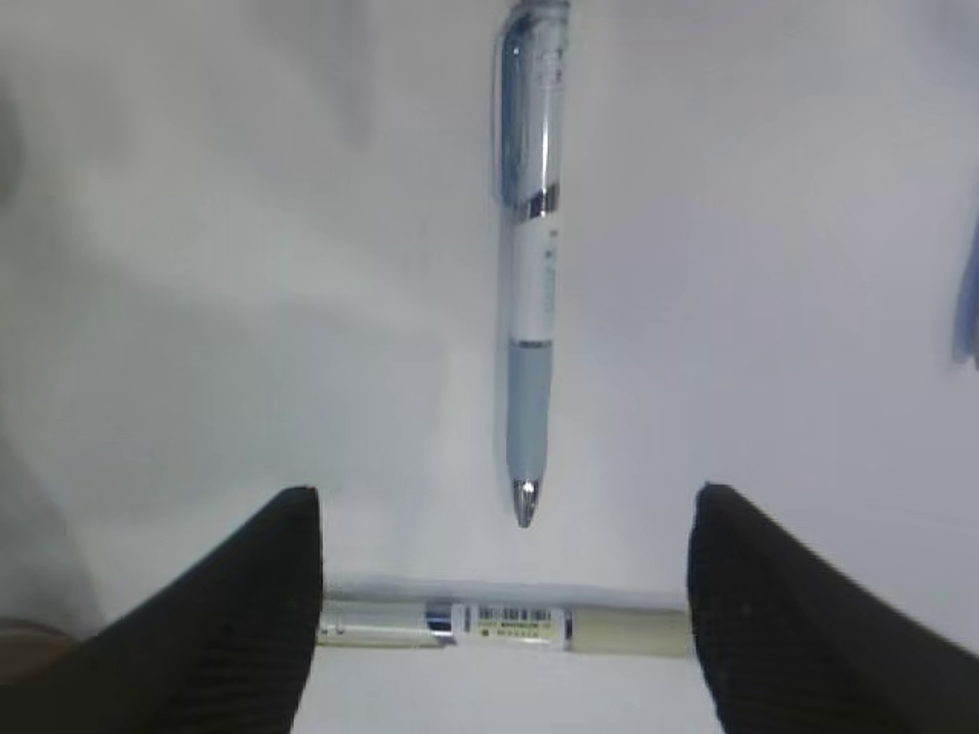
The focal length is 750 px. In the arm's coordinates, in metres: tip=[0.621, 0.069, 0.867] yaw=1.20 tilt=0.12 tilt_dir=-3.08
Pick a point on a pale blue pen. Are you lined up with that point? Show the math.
Pale blue pen: pixel (536, 34)
Where the gripper would land: (516, 379)
Error right in the picture ≈ 0.003 m
Error up in the picture ≈ 0.087 m
Picture right, in the arm's axes = (cos(yaw), sin(yaw)) = (cos(1.20), sin(1.20)) = (0.362, 0.932)
Picture up, in the arm's axes = (-sin(yaw), cos(yaw)) = (-0.932, 0.362)
Move = error right × picture right + error up × picture up = 0.003 × (0.362, 0.932) + 0.087 × (-0.932, 0.362) = (-0.080, 0.034) m
New position = tip + move = (0.621, 0.069) + (-0.080, 0.034) = (0.541, 0.103) m
Distance to move = √((-0.080)² + 0.034²) = 0.087 m
Lined up (within 0.02 m)? 0.087 ≥ 0.02, so no
